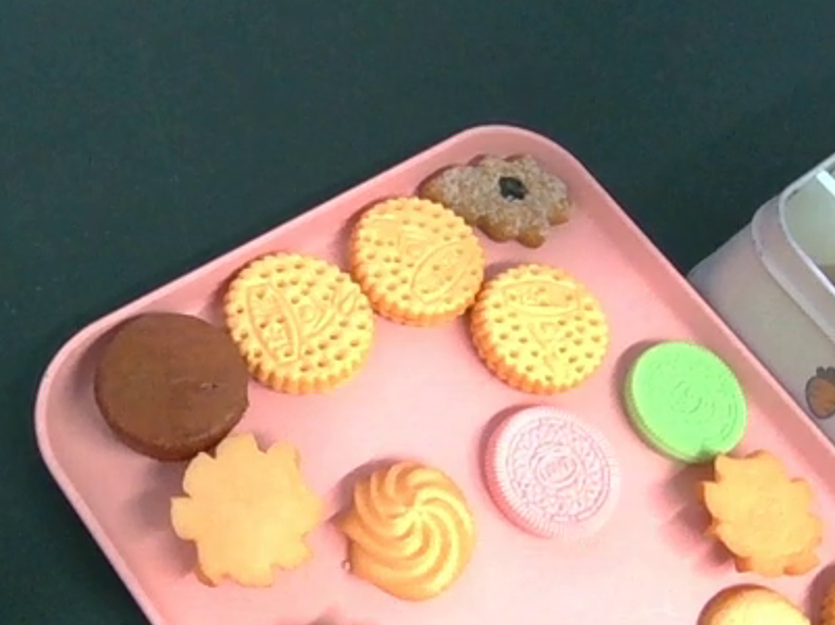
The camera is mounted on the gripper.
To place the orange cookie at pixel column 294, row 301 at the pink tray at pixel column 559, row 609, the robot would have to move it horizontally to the right in the image.
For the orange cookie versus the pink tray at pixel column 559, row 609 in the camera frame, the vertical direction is up.
